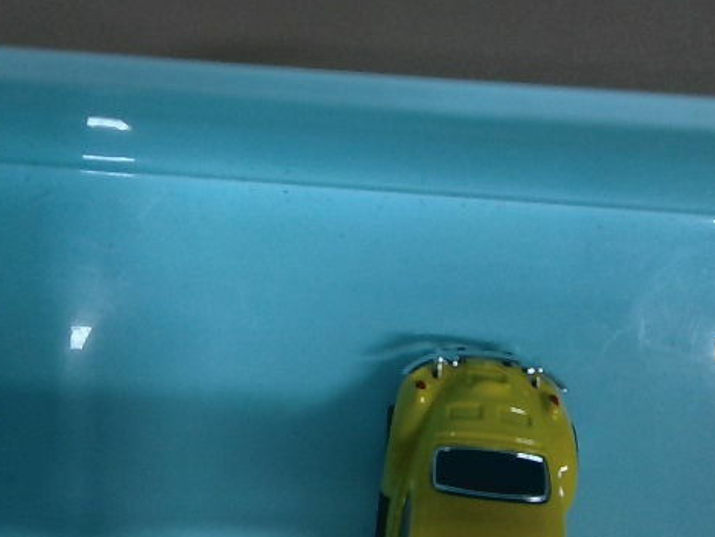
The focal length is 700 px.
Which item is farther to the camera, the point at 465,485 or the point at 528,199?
the point at 528,199

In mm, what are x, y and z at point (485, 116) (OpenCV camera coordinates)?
(22, -26, 117)

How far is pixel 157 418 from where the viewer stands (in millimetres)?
198

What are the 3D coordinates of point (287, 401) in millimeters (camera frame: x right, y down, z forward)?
(-19, 36, 195)

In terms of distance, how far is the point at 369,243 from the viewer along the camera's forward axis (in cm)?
19.0

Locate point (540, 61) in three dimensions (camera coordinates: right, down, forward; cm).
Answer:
(4.9, -5.5, 18.5)

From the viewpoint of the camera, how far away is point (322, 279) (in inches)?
7.56

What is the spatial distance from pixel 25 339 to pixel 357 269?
0.094m

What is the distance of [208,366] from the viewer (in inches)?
7.70

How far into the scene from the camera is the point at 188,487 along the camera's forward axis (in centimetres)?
19.8

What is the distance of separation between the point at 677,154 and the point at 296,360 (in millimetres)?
110

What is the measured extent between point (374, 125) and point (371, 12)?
7.1cm

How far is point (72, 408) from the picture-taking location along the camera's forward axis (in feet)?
0.653

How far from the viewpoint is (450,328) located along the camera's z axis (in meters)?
0.191

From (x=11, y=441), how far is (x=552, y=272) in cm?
15.7

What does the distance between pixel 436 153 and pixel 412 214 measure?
1.68 inches

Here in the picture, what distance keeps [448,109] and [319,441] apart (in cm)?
11.1

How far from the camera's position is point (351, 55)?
0.187 m

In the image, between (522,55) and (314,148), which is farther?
(522,55)

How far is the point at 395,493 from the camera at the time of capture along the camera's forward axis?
168mm
